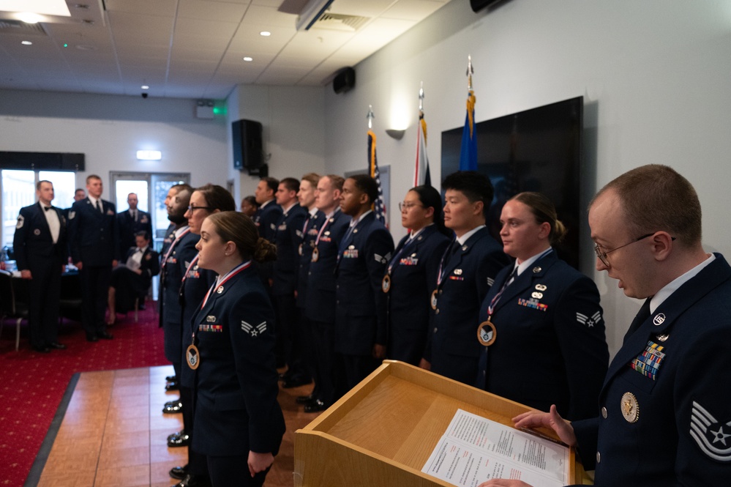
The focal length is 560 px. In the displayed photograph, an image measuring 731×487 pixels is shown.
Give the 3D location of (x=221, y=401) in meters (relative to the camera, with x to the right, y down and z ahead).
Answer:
(-0.53, 0.58, 2.08)

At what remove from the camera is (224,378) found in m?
2.11

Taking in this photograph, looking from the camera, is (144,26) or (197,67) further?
(197,67)

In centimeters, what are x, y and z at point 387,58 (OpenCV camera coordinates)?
(25, -211, 645)

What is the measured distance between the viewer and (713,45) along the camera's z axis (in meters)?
2.56

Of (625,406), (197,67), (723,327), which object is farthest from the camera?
(197,67)

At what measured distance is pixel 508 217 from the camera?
2289 millimetres

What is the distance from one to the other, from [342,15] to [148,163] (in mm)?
6061

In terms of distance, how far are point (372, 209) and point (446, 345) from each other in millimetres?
1509

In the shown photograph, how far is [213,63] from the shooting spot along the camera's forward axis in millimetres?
7410

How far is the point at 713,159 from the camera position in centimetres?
257

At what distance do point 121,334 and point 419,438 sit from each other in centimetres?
640

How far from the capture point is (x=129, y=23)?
5684mm

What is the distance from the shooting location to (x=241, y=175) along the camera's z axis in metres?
8.87

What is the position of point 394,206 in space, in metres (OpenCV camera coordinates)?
(0.33, -0.42, 6.32)

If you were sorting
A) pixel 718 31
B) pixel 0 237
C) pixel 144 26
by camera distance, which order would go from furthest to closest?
pixel 0 237, pixel 144 26, pixel 718 31

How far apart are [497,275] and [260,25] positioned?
14.2ft

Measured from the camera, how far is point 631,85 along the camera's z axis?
306 centimetres

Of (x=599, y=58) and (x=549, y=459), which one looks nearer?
(x=549, y=459)

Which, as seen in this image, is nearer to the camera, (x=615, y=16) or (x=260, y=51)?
(x=615, y=16)

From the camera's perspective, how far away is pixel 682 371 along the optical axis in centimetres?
95

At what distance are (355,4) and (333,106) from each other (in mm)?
3481

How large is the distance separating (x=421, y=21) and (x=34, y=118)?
23.8 ft
